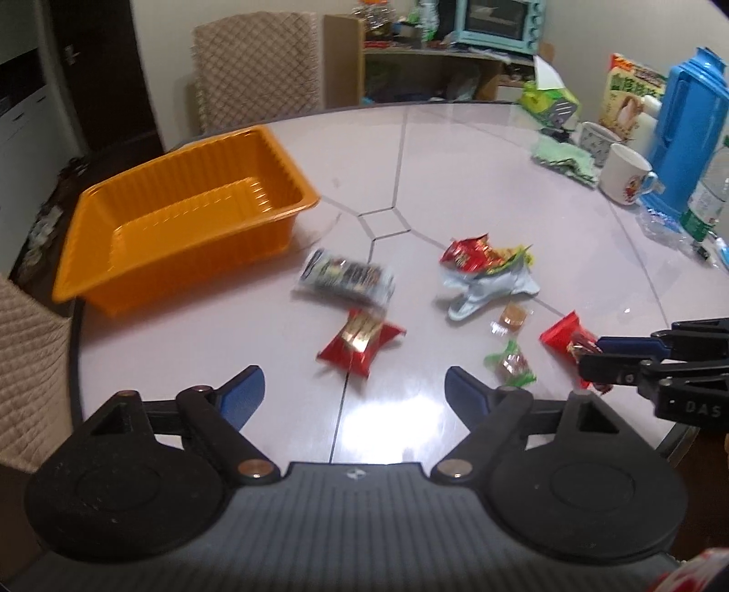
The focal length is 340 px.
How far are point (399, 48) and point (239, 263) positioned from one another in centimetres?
99.2

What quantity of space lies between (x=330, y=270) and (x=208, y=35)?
107.4 centimetres

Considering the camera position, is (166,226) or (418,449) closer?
(418,449)

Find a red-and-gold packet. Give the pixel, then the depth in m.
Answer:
[360, 343], 0.245 m

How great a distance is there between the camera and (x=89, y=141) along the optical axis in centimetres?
215.2

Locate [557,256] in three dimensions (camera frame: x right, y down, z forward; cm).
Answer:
(24.4, -3.8, 35.7)

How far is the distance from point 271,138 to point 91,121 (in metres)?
3.039

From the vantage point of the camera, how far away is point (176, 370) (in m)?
0.260

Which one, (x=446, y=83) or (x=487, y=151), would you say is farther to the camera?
(x=446, y=83)

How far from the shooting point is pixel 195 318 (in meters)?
0.296

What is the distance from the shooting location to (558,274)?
33.8 cm

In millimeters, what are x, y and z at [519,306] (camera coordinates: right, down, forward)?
(163, 18, 310)

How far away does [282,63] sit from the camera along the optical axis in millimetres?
977

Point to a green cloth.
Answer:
(565,156)

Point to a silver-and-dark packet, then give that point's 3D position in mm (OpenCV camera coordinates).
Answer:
(346, 277), at (-8, -9, 298)

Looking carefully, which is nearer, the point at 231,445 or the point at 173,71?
the point at 231,445

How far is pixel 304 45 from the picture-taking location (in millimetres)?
951

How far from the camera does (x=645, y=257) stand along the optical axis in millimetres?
364

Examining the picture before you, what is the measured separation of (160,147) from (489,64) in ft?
7.709

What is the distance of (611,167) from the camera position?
0.424m

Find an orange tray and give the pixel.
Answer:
[87,218]

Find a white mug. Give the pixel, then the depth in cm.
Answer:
(624,175), 40.3 cm

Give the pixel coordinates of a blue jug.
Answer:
(688, 122)
